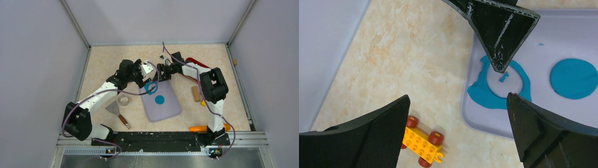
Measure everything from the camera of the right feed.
side shift to align with the tiny crumb @ [540, 44] ... 13.5cm to the right
the tiny crumb @ [540, 44] distance from viewpoint ... 27.6cm
